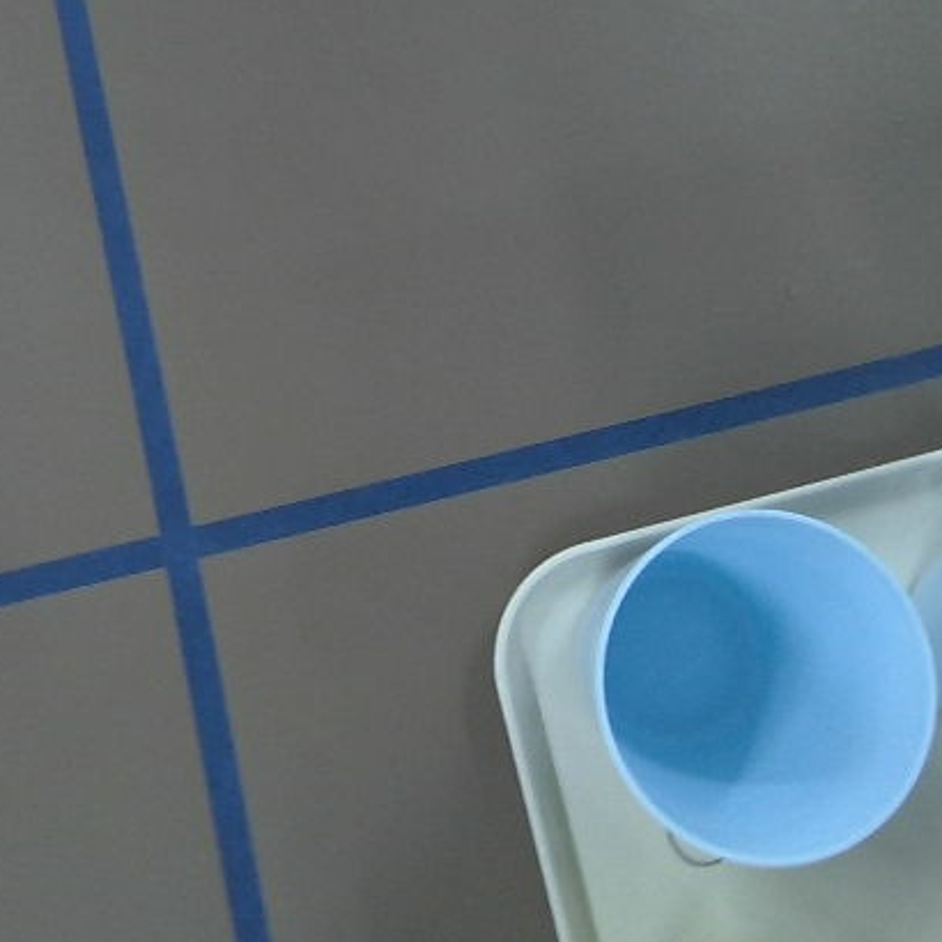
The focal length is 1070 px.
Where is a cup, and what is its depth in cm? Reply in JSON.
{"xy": [766, 688], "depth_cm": 30.9}
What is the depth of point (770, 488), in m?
0.333
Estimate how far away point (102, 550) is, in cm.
32.4
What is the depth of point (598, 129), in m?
0.351
